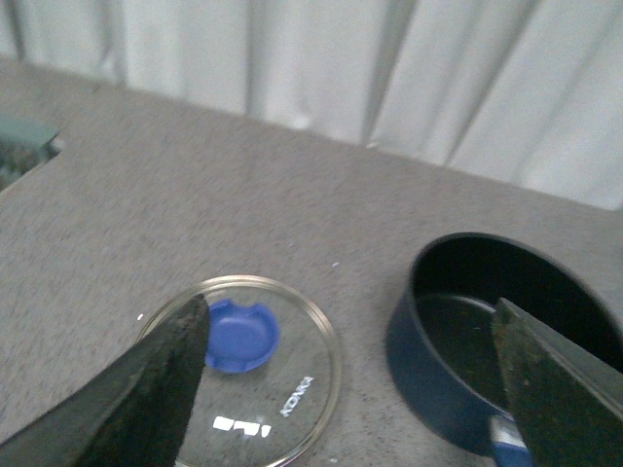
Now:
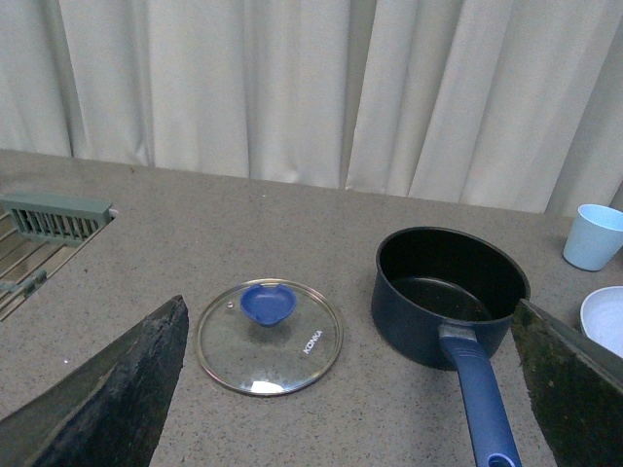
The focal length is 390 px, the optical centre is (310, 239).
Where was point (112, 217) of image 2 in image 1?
[55, 152]
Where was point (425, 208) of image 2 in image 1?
[468, 186]
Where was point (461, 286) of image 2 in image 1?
hidden
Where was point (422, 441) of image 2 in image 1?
out of view
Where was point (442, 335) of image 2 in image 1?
[498, 437]
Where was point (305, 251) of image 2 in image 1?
[305, 234]
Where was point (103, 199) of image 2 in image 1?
[48, 125]
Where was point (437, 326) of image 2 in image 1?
[487, 417]
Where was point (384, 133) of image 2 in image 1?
[433, 79]
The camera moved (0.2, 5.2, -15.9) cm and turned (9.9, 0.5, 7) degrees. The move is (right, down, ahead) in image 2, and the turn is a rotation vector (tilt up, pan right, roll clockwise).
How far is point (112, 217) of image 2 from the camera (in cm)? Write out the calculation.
In image 1: (55, 152)
Lens distortion: small
With the camera's turn undone = (55, 152) rotated by (-9.9, -0.5, -7) degrees = (50, 252)
Shift in x = 50 - 112 = -62 px
Pixels from centre = 50 - 310 = -260 px
Depth = (focal length · move right - pixels from centre · move ahead) / shift = (390 · 0.2 - (-260) · (-15.9)) / (-62) = (78 - 4134) / (-62) = -4056 / (-62) = 65.4 cm
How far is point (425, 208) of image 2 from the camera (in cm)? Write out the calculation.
In image 1: (468, 186)
Lens distortion: small
With the camera's turn undone = (468, 186) rotated by (-9.9, -0.5, -7) degrees = (459, 235)
Shift in x = 459 - 425 = 34 px
Pixels from centre = 459 - 310 = 149 px
Depth = (focal length · move right - pixels from centre · move ahead) / shift = (390 · 0.2 - 149 · (-15.9)) / 34 = (78 - (-2369.1)) / 34 = 2447.1 / 34 = 72.0 cm
